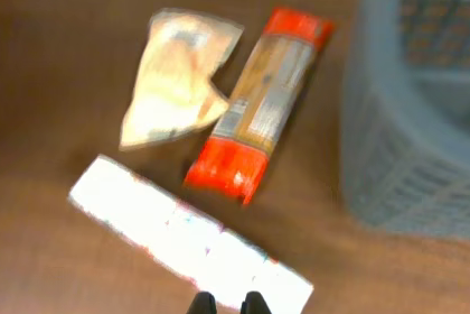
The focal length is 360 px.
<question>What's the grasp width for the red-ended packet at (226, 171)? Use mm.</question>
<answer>I'd put it at 82 mm.</answer>
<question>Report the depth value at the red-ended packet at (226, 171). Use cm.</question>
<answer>I'd say 43.9 cm.</answer>
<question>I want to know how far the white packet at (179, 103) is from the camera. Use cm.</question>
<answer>The depth is 48.1 cm.</answer>
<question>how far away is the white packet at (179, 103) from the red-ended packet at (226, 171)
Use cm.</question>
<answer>Approximately 11.8 cm.</answer>
